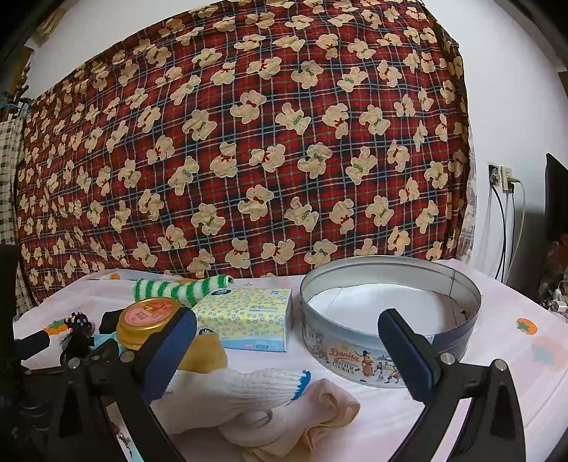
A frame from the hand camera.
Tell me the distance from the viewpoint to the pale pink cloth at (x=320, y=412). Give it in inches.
about 5.2 in
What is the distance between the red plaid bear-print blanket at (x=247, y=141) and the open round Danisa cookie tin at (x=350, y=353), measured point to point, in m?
about 0.416 m
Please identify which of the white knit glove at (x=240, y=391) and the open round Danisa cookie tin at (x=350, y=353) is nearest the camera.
the white knit glove
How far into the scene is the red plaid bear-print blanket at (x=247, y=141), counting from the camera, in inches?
about 17.0 in
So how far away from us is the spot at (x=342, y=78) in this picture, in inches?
about 16.1 in
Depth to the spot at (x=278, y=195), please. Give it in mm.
about 451 mm
